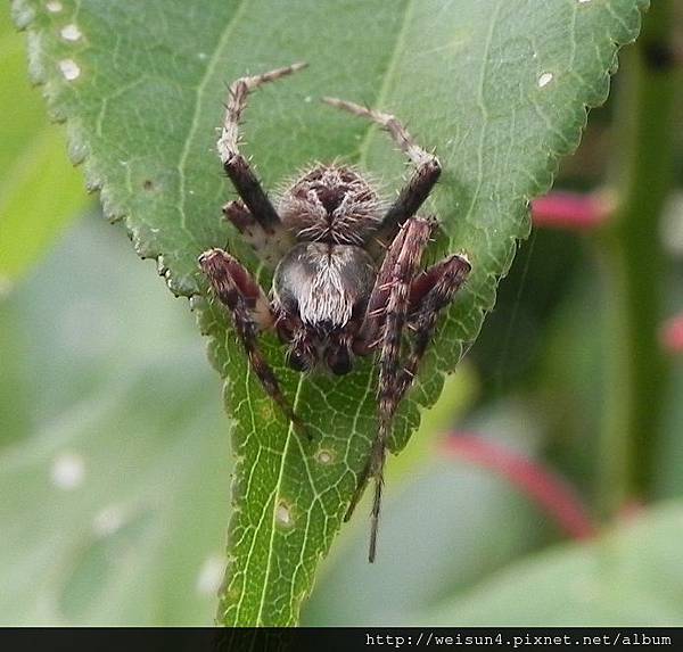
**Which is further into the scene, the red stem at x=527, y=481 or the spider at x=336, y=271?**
I'd go with the red stem.

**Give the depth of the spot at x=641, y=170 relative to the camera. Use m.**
The spot at x=641, y=170 sits about 0.071 metres away.

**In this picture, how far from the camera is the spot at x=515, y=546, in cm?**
Roughly 10.1 centimetres.

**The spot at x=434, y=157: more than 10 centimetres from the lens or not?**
No

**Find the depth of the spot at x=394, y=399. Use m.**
I'd say 0.056 metres.

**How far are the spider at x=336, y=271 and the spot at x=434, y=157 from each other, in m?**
They're about 0.009 metres apart.

